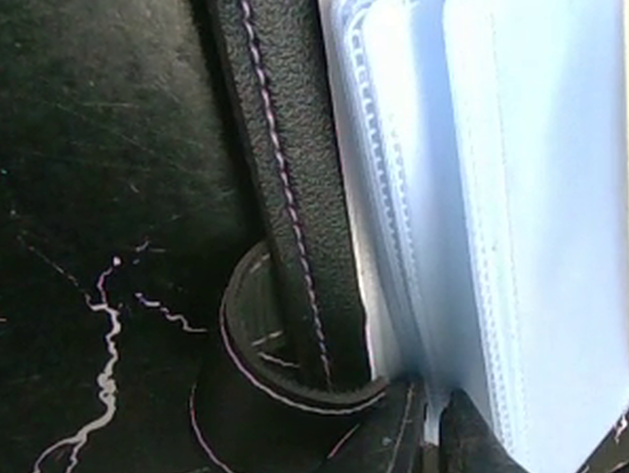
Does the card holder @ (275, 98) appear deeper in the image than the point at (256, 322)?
No
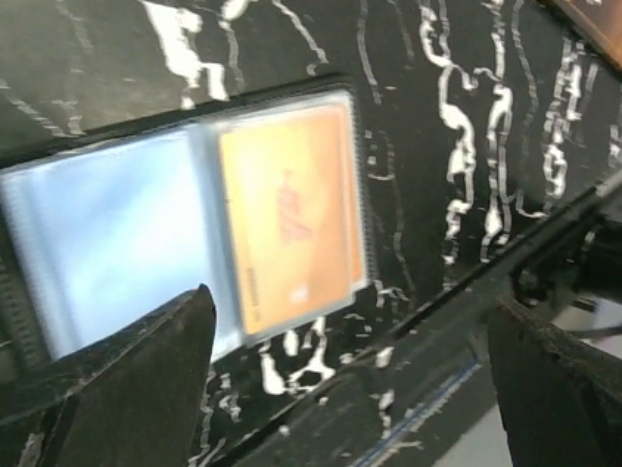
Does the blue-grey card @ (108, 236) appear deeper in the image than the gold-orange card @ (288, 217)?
No
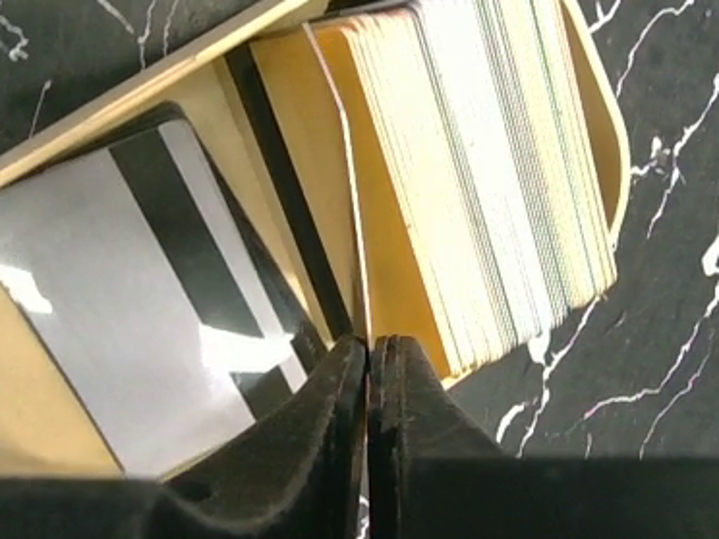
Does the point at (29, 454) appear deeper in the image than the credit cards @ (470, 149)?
Yes
